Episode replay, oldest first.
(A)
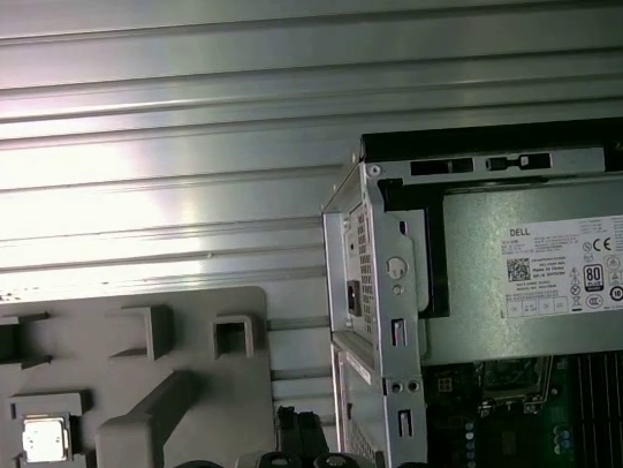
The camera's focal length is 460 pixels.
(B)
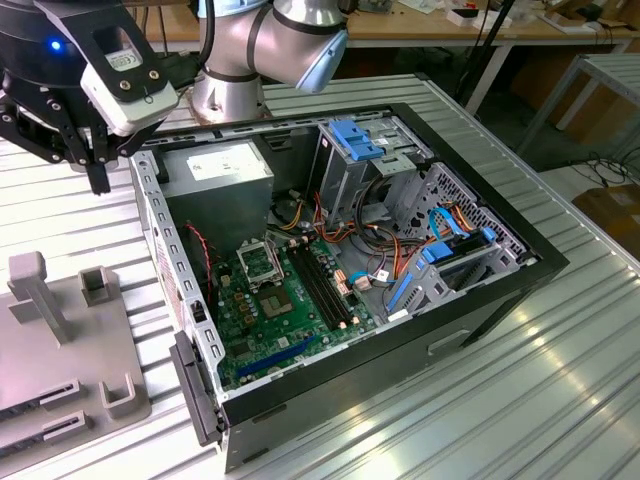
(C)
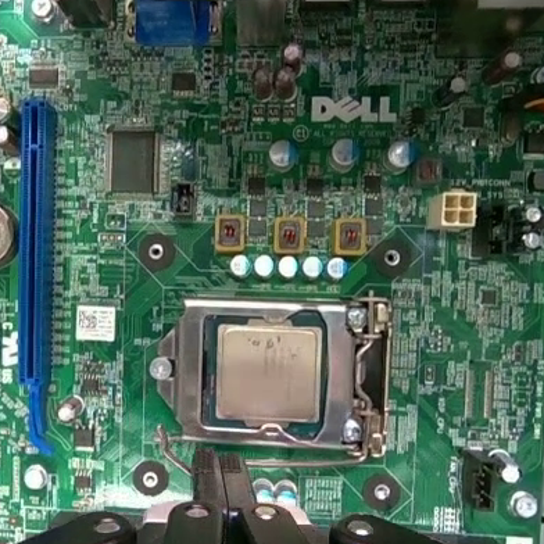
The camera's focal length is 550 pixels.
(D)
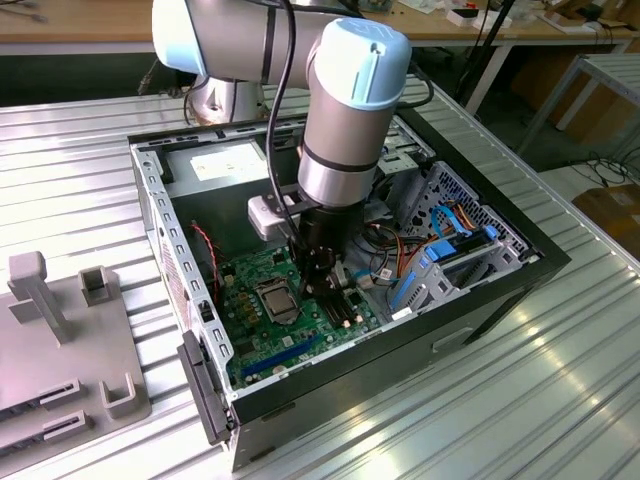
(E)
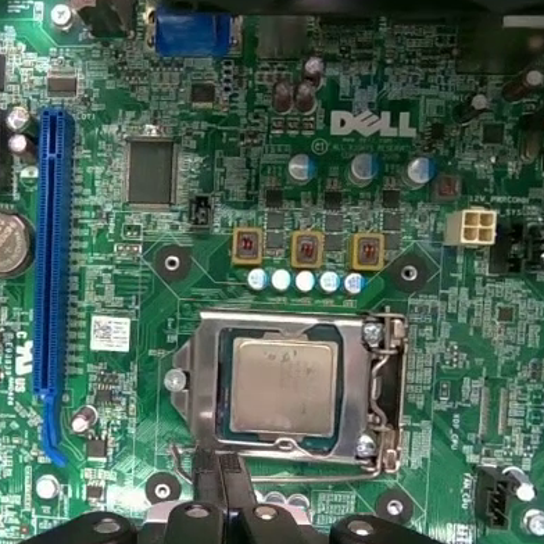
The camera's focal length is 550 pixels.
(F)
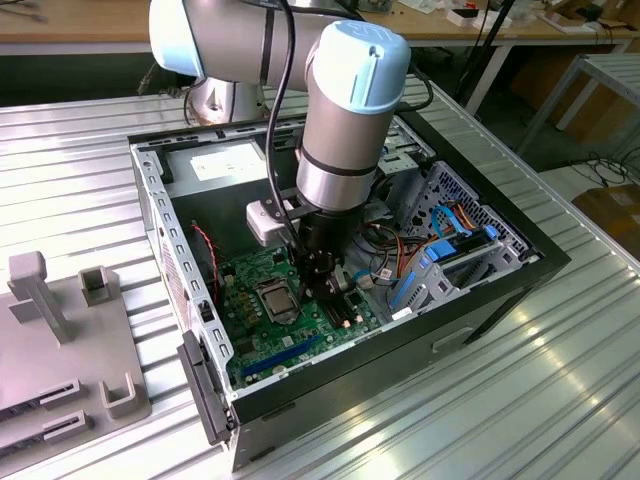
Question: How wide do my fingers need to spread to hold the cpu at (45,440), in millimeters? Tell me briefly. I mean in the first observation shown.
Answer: That'd be about 34mm.

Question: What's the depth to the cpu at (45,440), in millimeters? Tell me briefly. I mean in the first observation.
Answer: Close to 344mm.

